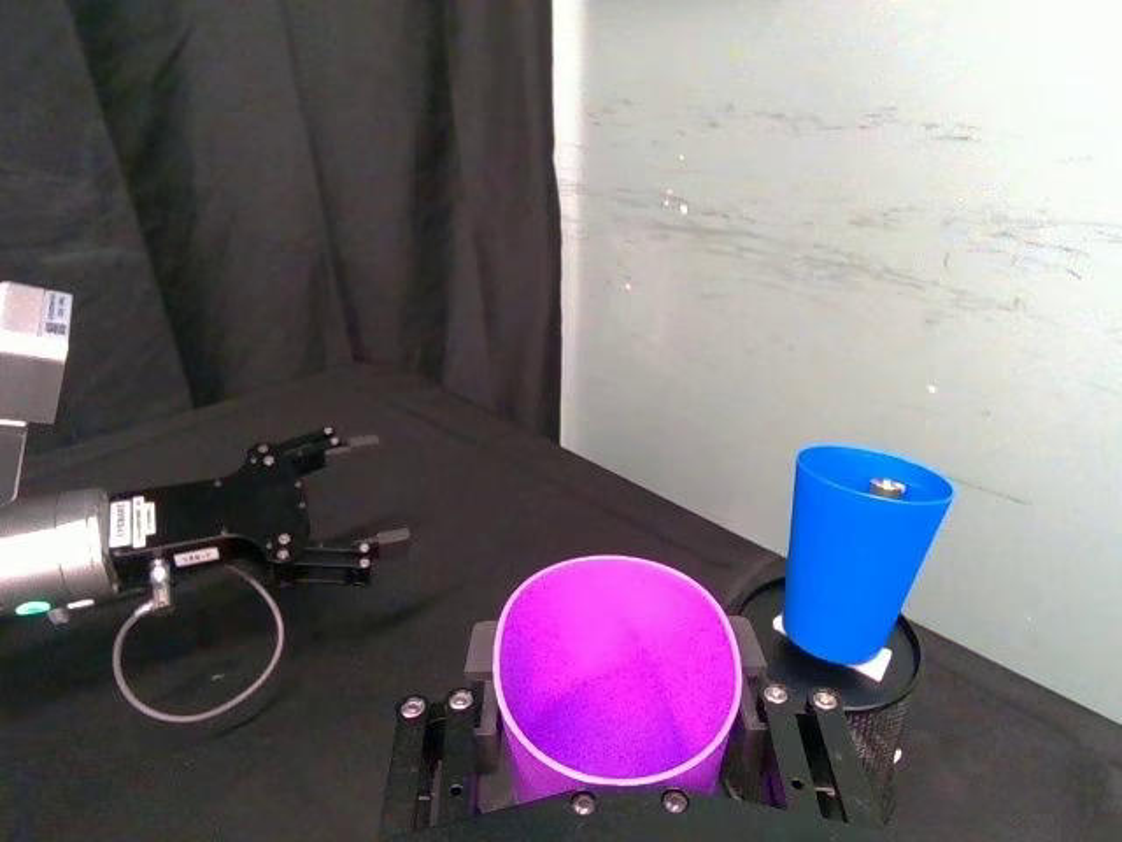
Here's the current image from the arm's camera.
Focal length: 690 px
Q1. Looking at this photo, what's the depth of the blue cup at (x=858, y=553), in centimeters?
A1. Roughly 27.4 cm.

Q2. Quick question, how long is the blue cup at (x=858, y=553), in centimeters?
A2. About 9.7 cm, I think.

